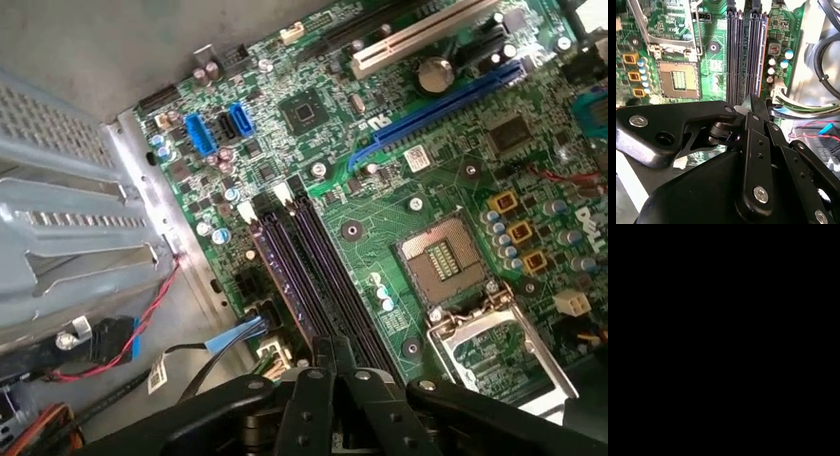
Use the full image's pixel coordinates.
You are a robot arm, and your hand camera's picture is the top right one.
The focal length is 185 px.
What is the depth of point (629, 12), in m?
0.164
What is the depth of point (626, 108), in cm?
7.2
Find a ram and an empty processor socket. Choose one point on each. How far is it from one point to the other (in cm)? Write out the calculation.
Ram: pixel (752, 56), depth ≈ 17.8 cm
Empty processor socket: pixel (677, 79), depth ≈ 19.7 cm
Difference in the image plane ≈ 8.2 cm
Depth difference = 19.7 - 17.8 = 1.9 cm
Straight-line distance = √(difference in the image plane² + depth difference²) = √(8.2² + 1.9²) = 8.4 cm
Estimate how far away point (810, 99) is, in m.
0.227
